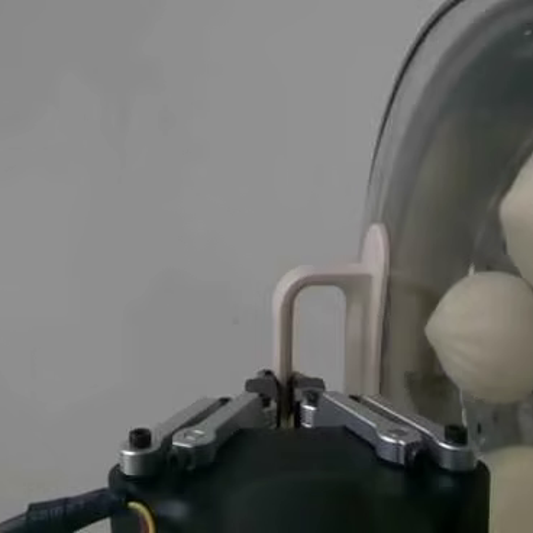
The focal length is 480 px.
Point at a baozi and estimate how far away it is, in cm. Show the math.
Location: (487, 328)
Edge pixels: (463, 280), (522, 398)
Size in pixels = sqrt((522 - 463)^2 + (398 - 280)^2) = 132 px
Physical size: about 7.1 cm
Distance = focal length * physical size / size in pixels = 480 * 7.1 / 132 = 25.8 cm
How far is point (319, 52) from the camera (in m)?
0.504
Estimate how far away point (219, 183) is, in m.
0.523
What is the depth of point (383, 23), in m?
0.499
